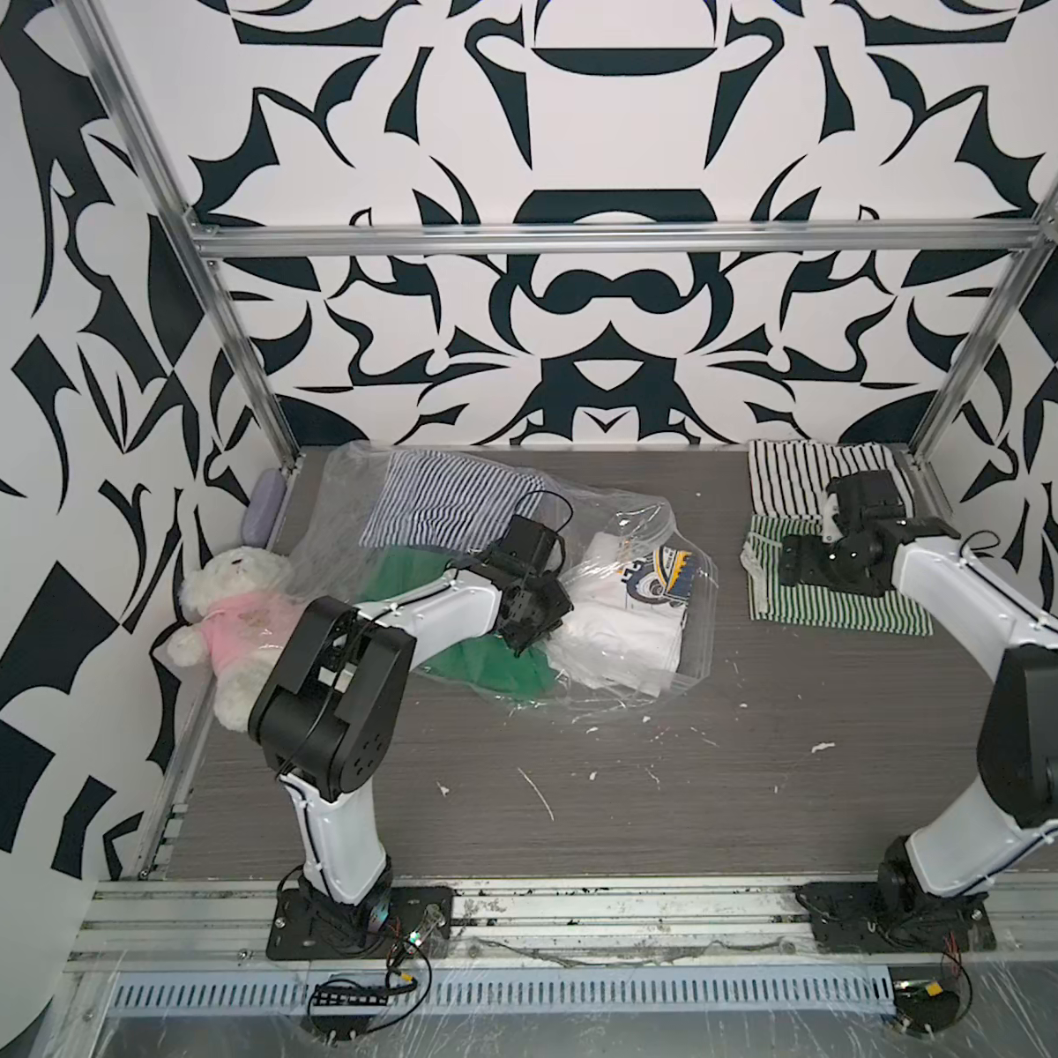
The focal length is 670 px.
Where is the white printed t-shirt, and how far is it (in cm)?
(626, 622), 98.2 cm
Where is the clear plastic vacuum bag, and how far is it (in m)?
(643, 624), 0.977 m
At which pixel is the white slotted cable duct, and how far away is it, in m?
(180, 993), 0.709 m
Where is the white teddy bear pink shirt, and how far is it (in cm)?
(237, 605), 91.8 cm
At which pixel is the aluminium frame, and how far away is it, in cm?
(982, 962), 72.8 cm
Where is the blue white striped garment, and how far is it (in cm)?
(423, 498), 105.7 cm
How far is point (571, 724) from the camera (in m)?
0.90
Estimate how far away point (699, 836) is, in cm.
81.2
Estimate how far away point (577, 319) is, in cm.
107.1
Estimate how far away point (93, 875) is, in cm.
76.7
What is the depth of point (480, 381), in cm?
115.9
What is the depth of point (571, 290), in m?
1.03
